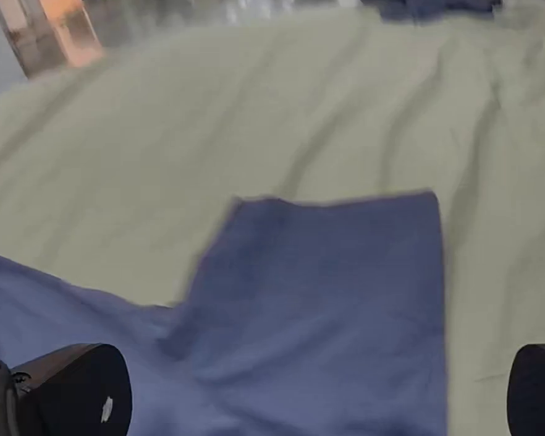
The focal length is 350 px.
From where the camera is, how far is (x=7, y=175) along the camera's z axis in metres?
0.480

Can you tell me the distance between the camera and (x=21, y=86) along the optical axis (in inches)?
33.38

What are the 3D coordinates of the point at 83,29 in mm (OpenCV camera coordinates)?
(-2514, -2307, 3697)

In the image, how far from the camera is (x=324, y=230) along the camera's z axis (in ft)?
0.911

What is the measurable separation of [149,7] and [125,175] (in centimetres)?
411.3

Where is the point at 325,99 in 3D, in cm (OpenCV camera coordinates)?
(6.4, -14.4, 41.0)

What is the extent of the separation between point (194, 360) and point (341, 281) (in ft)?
0.384

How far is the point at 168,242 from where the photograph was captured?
1.021 ft

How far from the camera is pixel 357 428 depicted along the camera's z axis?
0.566ft

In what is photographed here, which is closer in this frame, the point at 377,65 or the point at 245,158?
the point at 245,158

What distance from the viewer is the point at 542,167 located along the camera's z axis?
0.865ft

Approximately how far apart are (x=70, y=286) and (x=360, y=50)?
19.76 inches

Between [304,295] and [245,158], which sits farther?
[245,158]

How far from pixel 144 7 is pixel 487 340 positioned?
459.3 centimetres

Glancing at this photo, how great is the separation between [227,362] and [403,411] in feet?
0.375

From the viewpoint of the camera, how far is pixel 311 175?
0.327 meters

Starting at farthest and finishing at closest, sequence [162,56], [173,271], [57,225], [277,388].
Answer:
[162,56] → [57,225] → [173,271] → [277,388]

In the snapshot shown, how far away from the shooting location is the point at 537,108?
0.317m

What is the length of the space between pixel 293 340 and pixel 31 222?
1.182 feet

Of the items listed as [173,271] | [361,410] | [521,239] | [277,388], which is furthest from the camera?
[173,271]

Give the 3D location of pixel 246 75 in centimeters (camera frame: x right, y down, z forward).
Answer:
(-4.4, -21.6, 50.7)

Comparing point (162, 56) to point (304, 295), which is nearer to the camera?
point (304, 295)

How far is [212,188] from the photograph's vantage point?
0.346 metres
